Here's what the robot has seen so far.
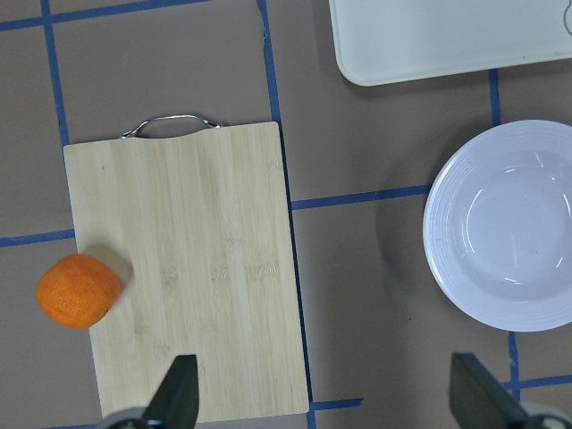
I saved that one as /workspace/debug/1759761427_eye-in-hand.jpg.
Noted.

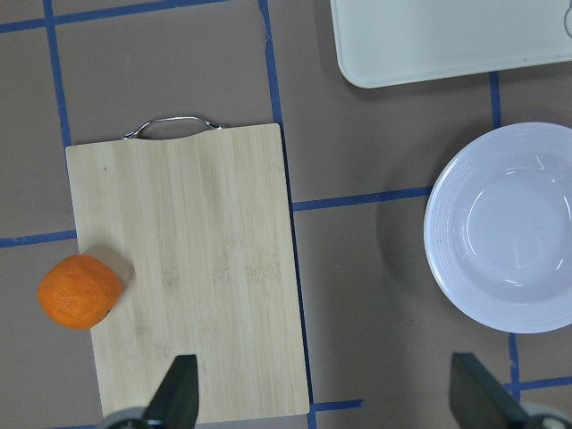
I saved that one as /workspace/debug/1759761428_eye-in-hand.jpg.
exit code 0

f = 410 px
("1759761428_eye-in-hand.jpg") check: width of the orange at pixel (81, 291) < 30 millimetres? nope
